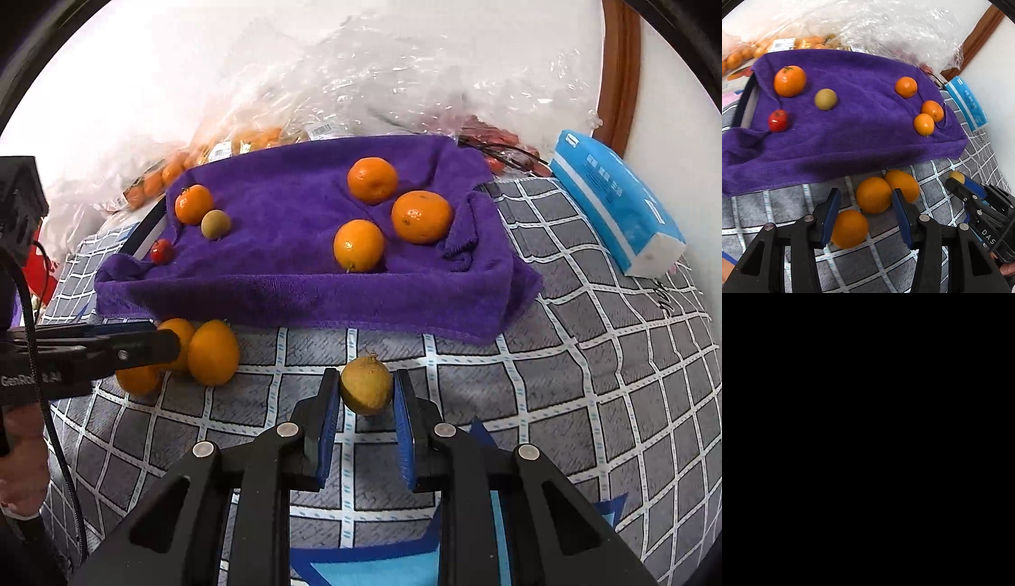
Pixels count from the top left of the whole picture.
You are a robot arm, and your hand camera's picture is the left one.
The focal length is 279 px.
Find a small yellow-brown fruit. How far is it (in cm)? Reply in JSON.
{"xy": [366, 384], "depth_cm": 10.4}
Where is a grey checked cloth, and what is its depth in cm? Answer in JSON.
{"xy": [563, 384], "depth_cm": 11.4}
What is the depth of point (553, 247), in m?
0.18
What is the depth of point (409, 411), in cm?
8.5
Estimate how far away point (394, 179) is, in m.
0.21
